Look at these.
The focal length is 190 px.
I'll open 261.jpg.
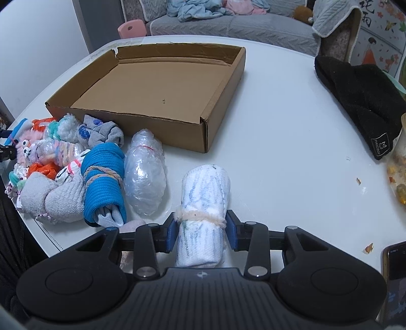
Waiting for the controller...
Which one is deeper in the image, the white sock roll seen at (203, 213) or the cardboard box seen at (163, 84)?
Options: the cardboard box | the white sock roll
the cardboard box
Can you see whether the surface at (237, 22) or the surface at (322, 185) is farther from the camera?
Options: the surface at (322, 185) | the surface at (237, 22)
the surface at (237, 22)
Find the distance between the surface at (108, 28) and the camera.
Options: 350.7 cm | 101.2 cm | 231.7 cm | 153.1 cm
153.1 cm
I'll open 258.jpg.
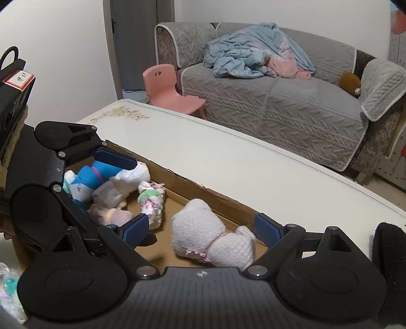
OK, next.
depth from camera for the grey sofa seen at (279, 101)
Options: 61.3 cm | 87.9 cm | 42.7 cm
87.9 cm
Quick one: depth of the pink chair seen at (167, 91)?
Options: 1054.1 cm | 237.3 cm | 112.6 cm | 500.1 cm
112.6 cm
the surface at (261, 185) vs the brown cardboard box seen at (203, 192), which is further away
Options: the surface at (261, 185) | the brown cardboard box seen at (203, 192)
the surface at (261, 185)
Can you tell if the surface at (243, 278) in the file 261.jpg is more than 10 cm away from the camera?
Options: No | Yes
No
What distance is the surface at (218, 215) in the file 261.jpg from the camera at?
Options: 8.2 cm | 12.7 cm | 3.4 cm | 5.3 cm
12.7 cm
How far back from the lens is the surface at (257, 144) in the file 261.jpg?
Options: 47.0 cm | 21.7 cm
21.7 cm
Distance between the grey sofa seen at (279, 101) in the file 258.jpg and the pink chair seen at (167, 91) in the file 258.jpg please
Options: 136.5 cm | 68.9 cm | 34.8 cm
68.9 cm
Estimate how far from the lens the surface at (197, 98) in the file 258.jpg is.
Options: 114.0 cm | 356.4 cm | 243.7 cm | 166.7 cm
114.0 cm
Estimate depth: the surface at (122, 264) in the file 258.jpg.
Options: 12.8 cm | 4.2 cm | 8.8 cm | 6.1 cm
6.1 cm
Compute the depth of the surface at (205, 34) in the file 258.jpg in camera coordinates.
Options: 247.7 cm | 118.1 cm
118.1 cm
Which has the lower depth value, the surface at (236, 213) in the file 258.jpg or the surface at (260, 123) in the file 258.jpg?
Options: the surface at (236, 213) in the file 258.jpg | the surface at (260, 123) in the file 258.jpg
the surface at (236, 213) in the file 258.jpg
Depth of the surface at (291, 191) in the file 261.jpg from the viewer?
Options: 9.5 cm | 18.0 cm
18.0 cm
